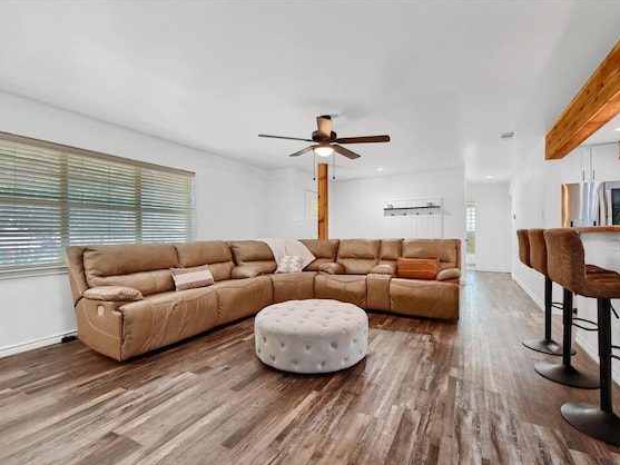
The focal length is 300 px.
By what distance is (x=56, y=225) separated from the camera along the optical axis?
3.36 meters

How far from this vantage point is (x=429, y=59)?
2344mm

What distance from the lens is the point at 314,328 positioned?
2425 mm

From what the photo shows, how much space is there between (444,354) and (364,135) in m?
2.97

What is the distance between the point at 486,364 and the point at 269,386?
5.97 ft

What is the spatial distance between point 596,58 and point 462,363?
2.64 metres

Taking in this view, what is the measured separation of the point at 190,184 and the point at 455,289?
166 inches

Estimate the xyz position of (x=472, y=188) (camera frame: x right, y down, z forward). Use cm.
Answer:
(462, -125, 837)

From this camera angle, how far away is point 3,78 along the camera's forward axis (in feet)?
9.03

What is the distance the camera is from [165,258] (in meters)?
3.82

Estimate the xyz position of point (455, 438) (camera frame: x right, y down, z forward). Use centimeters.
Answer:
(80, 113, 161)

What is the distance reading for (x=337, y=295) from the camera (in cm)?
445

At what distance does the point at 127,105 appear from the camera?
3.28 meters

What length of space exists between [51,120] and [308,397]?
381cm

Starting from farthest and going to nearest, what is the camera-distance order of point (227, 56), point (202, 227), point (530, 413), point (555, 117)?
point (202, 227) → point (555, 117) → point (227, 56) → point (530, 413)

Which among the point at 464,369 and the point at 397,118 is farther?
the point at 397,118

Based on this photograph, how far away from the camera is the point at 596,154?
4362 millimetres

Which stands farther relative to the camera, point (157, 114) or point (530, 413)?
point (157, 114)

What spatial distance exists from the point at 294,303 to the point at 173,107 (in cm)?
251

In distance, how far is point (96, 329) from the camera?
2.85 m

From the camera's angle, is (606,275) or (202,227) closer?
(606,275)

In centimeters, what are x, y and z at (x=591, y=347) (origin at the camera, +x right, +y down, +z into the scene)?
(256, 105, 264)

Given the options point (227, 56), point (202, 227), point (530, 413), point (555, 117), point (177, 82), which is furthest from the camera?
point (202, 227)
